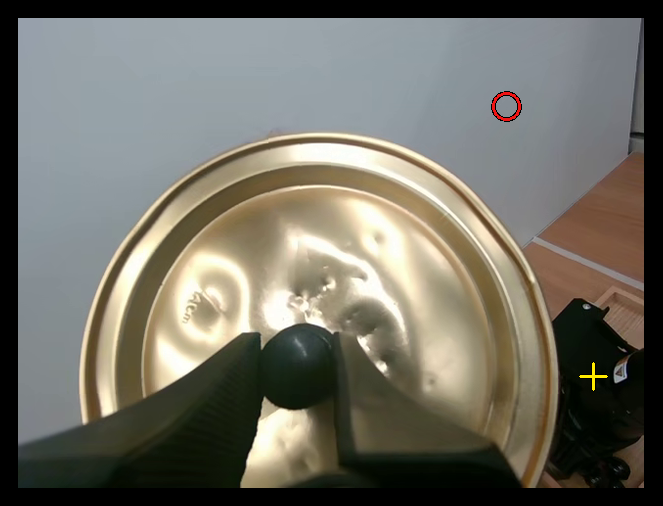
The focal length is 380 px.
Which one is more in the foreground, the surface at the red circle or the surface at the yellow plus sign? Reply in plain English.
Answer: The surface at the yellow plus sign, by the look of it.
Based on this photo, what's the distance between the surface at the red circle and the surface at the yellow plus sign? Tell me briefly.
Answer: 0.327 meters
